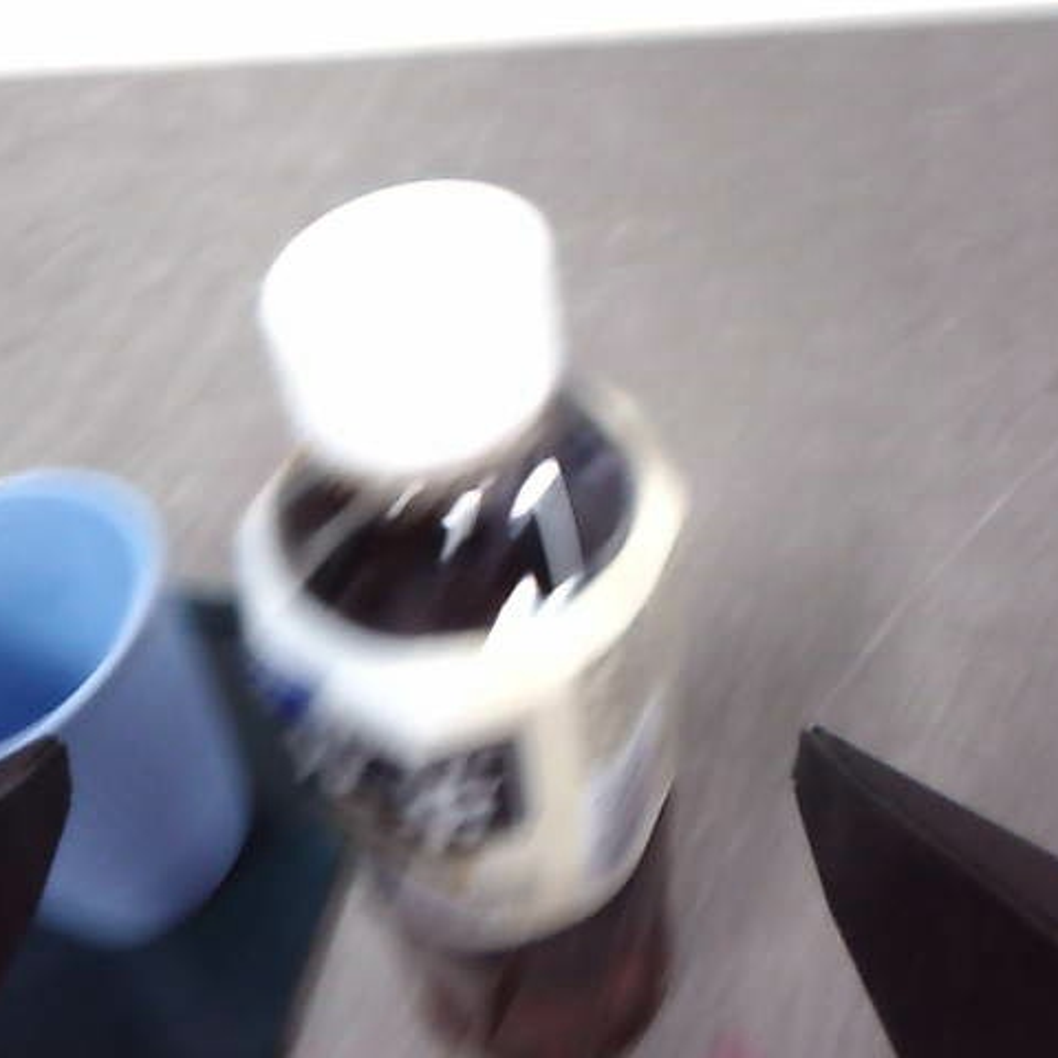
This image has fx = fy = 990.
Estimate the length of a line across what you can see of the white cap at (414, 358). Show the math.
Real span ≈ 3.4 cm
Opposite edges: (396, 186), (427, 469)
Apparent span = √((427 − 396)² + (469 − 186)²) = 285 px
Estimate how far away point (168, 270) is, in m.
0.50
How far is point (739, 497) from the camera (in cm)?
34.5
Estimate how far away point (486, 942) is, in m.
0.18
